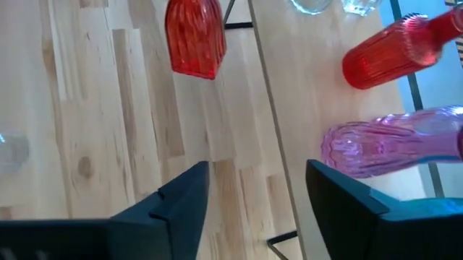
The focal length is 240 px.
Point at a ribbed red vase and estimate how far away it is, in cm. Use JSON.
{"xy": [197, 44], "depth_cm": 22.4}
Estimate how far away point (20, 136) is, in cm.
34.3
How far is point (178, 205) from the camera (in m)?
0.064
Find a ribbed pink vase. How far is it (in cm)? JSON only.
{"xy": [377, 147], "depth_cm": 23.9}
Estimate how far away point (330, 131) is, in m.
0.295
